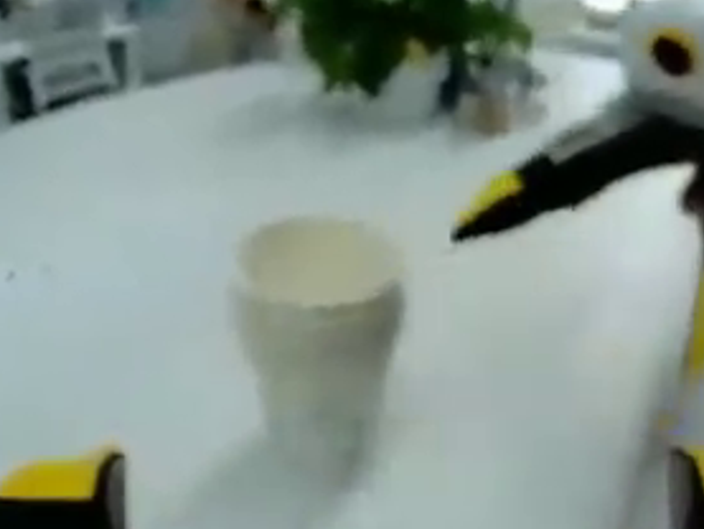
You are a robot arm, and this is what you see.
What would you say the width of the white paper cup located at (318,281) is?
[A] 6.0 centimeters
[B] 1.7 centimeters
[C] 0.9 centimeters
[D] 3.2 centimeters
[A]
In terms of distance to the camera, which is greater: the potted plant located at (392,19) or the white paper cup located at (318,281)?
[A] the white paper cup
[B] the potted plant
[B]
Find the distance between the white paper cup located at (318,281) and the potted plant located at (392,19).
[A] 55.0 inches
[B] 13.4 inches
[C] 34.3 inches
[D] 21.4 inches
[D]
